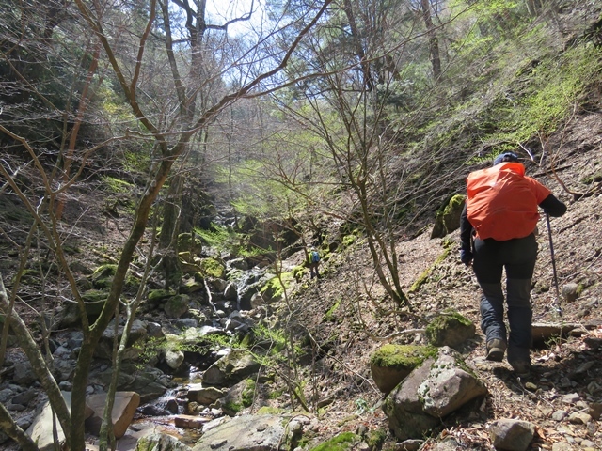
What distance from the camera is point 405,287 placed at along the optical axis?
678 centimetres

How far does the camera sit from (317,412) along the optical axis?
15.5 feet

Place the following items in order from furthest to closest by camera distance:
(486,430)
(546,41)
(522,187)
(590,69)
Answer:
1. (546,41)
2. (590,69)
3. (522,187)
4. (486,430)

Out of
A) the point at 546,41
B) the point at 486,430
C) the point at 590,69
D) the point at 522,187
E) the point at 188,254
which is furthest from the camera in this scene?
the point at 188,254

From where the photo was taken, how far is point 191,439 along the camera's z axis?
611 centimetres

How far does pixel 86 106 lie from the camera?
4.06 meters

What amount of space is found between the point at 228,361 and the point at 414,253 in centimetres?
441

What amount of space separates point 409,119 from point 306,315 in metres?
4.44

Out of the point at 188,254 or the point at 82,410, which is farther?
the point at 188,254

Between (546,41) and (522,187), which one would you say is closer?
(522,187)

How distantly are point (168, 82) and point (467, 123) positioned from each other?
4894 millimetres

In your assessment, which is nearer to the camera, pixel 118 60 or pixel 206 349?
pixel 118 60

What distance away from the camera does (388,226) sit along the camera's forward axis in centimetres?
542

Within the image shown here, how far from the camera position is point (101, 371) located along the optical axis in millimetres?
8117

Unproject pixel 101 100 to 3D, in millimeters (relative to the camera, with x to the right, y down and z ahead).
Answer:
(-2794, -1755, 5617)

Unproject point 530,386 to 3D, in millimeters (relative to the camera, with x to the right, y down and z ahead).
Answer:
(1495, 1048, 2611)

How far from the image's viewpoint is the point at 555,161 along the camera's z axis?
6492 mm

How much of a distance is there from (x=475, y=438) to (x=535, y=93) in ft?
20.7

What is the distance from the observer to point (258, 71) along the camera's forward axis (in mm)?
3311

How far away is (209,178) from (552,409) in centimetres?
1095

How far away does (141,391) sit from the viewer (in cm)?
770

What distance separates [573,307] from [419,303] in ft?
7.75

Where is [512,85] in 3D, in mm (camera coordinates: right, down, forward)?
(3948, -2629, 7512)
